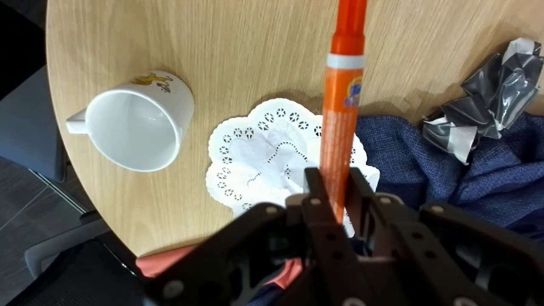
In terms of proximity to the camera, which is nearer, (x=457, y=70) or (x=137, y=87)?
(x=137, y=87)

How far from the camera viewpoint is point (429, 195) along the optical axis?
39.4cm

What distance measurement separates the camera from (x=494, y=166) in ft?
1.185

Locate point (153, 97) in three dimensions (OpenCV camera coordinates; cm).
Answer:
(-11.4, -5.3, 29.5)

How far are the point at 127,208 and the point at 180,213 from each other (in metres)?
0.083

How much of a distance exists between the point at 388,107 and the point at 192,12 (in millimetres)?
245

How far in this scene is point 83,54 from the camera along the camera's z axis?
364 mm

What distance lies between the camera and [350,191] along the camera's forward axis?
162 mm

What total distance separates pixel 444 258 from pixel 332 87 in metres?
0.087

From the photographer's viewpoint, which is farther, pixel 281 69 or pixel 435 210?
pixel 281 69

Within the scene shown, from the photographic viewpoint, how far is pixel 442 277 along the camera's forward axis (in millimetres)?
78

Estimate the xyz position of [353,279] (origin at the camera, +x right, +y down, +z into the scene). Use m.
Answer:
(0.020, 0.031, 0.077)

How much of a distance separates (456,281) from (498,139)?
35.3 cm

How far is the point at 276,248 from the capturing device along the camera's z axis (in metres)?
0.120

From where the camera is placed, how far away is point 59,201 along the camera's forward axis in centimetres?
158.8

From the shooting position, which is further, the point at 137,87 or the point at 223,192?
the point at 223,192

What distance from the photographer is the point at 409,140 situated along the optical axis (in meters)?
0.366
